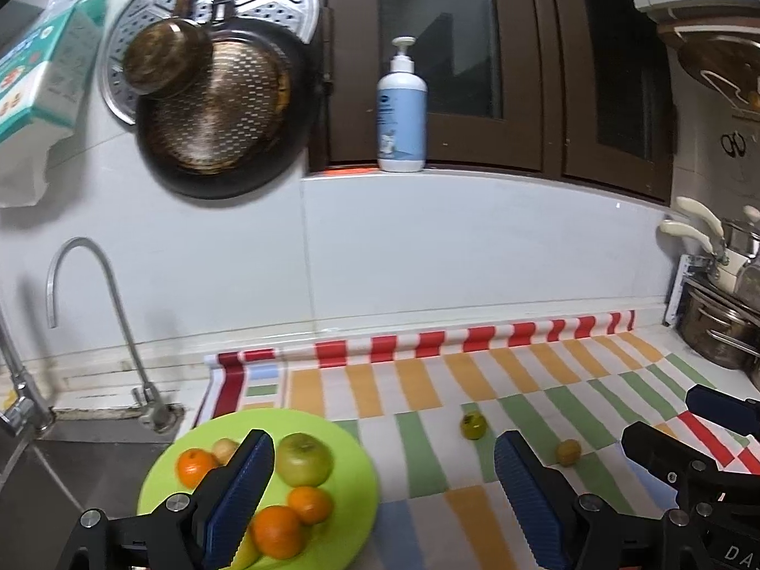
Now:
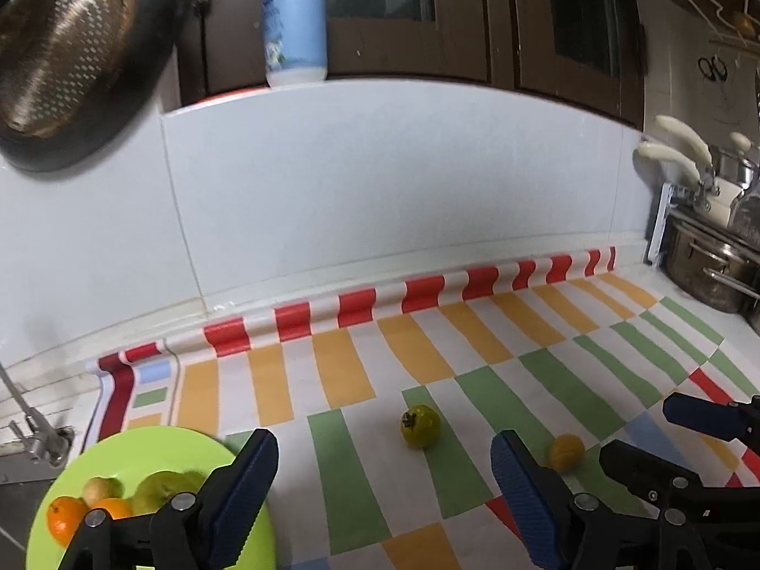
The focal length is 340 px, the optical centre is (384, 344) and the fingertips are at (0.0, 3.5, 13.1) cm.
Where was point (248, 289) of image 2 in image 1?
[351, 320]
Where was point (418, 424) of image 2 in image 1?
[471, 425]
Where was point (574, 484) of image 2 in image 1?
[577, 484]
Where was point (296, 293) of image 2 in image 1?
[388, 328]
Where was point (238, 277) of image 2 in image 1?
[345, 310]
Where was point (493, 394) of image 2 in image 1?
[523, 412]
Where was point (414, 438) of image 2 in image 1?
[467, 433]
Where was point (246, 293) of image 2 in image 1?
[350, 323]
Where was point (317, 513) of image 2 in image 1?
[401, 473]
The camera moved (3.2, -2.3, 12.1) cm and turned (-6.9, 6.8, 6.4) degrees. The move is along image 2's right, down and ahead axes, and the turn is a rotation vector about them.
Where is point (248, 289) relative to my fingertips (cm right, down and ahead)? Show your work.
Match in image 1: (351, 320)
Lens distortion: too large to triangulate
Depth by eye: about 31.9 cm
Right of the camera: about -13.6 cm
Down from the camera: about -5.5 cm
From the fingertips = (right, down, depth) - fingertips = (-13.6, -5.5, 31.9) - (0.0, 3.5, 13.1) = (-13.6, -9.0, 18.8) cm
Would closing now pinch that exact spot? no
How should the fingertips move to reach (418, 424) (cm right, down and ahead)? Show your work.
Match in image 1: (471, 425)
Lens distortion: small
Without the rotation = (471, 425) rotated by (6.9, -6.8, -6.4) degrees = (434, 374)
Parallax in y = 374 - 424 = -50 px
Pixels from centre = 374 - 344 = 30 px
Depth = (focal length * move down - pixels from centre * move ahead) / parallax = (340 * (-2.3) - 30 * 12.1) / (-50) = (-782 - 363) / (-50) = -1145 / (-50) = 22.9 cm
Right of the camera: about 2.4 cm
Down from the camera: about 5.5 cm
From the fingertips = (right, down, depth) - fingertips = (2.4, 5.5, 22.9) - (0.0, 3.5, 13.1) = (2.4, 2.0, 9.8) cm
Would closing now pinch that exact spot? no
